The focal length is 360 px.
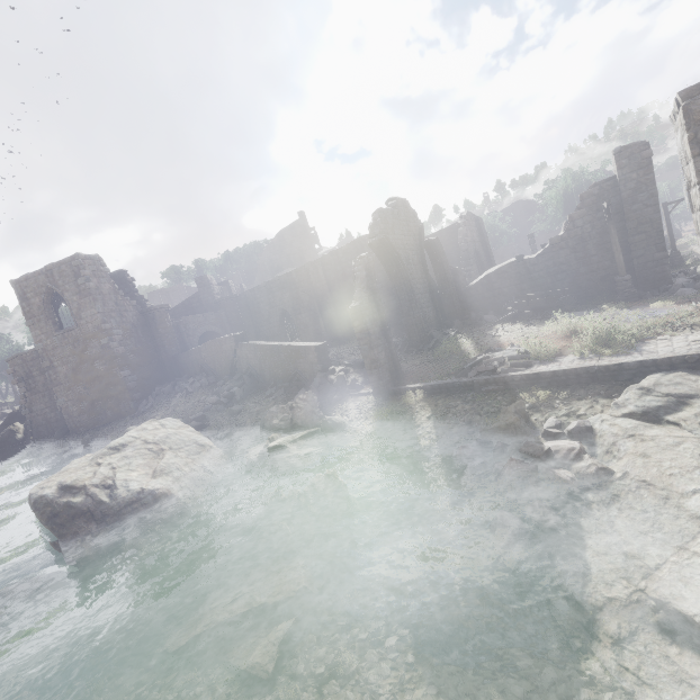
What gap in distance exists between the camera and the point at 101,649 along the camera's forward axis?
808 cm

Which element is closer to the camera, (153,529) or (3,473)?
(153,529)

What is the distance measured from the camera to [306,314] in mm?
30175

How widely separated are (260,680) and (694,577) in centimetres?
694

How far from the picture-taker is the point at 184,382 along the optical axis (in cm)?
2567

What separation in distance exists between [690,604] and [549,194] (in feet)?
152

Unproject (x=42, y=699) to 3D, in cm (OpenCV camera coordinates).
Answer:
(-620, 703, 725)

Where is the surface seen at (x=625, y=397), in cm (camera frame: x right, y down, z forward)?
(653, 113, 853)

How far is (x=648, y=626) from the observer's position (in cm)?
482

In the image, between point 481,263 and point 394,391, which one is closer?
point 394,391

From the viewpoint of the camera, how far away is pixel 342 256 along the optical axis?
88.2 ft

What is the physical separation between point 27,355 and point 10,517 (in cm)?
1488

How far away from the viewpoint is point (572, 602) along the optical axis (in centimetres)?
558

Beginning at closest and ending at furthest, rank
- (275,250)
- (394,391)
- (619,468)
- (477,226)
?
1. (619,468)
2. (394,391)
3. (477,226)
4. (275,250)

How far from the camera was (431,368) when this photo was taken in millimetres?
15082

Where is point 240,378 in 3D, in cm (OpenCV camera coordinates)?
(-656, 171, 2151)

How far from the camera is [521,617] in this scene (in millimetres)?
5796

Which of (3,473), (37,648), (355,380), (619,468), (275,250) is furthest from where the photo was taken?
(275,250)

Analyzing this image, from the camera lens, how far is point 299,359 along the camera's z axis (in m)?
18.1

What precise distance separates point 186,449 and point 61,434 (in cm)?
1924

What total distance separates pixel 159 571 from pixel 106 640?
6.10 ft

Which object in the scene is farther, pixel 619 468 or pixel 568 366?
pixel 568 366

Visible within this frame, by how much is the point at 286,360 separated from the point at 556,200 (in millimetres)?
39989
